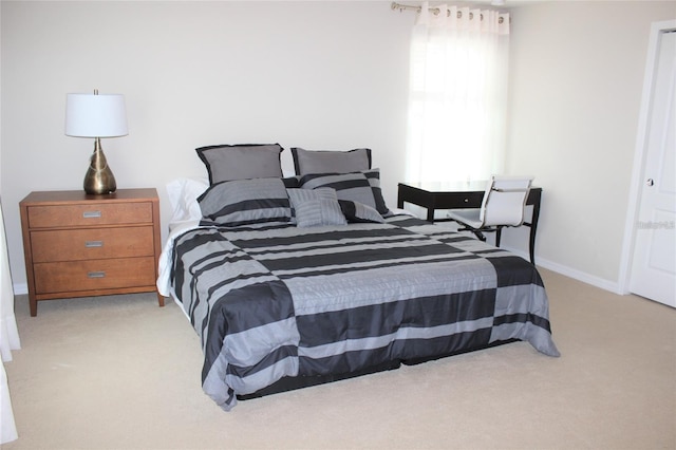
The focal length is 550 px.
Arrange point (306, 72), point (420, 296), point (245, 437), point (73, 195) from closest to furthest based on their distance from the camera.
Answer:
point (245, 437)
point (420, 296)
point (73, 195)
point (306, 72)

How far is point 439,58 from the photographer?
4.85 meters

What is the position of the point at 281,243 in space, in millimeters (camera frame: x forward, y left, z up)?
(3287, 336, -110)

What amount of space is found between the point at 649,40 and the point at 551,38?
3.08ft

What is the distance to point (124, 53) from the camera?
3.95 m

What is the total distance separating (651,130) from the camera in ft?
12.9

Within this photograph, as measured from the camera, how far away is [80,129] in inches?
139

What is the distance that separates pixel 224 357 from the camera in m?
2.44

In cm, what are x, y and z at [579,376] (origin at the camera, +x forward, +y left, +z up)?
(288, -126, -79)

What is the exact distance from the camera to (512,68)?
16.8ft

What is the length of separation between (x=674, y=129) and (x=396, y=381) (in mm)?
2653

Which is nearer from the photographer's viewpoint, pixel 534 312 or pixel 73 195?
pixel 534 312

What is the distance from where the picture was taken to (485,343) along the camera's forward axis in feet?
9.89

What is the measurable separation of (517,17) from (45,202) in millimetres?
4167

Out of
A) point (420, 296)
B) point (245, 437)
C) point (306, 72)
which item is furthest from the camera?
point (306, 72)

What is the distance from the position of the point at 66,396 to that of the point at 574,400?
241 centimetres

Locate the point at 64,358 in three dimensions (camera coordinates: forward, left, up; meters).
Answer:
(3.00, 1.48, -0.72)

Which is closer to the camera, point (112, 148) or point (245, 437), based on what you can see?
point (245, 437)

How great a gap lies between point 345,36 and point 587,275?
109 inches

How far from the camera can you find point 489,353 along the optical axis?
3.14 metres

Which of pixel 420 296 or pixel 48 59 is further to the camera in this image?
pixel 48 59

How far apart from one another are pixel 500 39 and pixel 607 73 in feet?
3.71

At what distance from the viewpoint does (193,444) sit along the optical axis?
2273 mm
